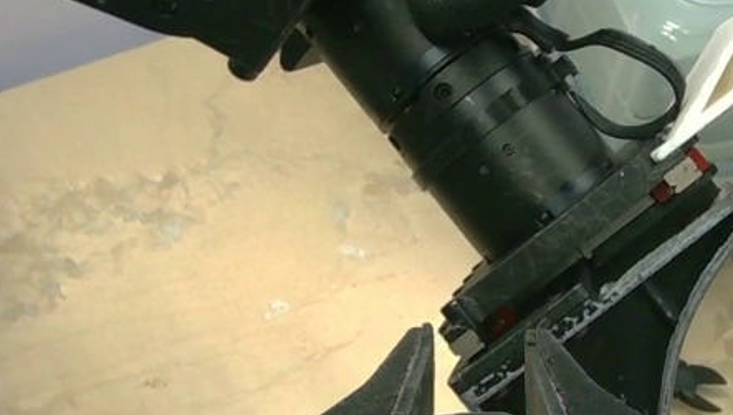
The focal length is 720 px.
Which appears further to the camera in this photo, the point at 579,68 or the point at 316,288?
the point at 316,288

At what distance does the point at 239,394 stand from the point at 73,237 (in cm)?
18.7

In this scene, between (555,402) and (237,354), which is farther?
(237,354)

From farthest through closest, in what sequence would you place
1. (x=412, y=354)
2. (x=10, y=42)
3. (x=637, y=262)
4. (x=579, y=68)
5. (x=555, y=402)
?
1. (x=10, y=42)
2. (x=579, y=68)
3. (x=637, y=262)
4. (x=412, y=354)
5. (x=555, y=402)

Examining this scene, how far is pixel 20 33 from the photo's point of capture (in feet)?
2.26

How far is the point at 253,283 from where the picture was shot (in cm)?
52.6

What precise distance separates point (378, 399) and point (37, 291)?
1.603 feet

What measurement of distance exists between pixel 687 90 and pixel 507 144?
0.189ft

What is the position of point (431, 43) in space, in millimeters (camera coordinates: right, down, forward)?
(19, -47, 205)

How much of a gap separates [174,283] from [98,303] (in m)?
0.05

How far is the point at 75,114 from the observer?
0.66 metres

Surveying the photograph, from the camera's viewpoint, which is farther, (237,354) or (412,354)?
(237,354)

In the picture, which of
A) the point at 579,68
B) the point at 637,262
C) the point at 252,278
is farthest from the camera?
the point at 252,278

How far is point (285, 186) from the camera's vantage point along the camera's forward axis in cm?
58.6

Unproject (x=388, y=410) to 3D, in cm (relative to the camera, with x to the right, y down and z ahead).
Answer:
(0.3, 2.6, 9.3)

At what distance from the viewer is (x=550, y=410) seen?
0.09m

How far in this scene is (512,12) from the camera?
200mm

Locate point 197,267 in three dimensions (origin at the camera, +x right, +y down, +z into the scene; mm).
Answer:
(-116, 42, 538)

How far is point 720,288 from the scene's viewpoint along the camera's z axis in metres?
0.49

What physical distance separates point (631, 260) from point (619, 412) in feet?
0.36

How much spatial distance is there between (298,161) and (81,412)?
23.9cm

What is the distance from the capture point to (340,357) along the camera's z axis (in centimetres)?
48.1

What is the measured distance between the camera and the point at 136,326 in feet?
1.67
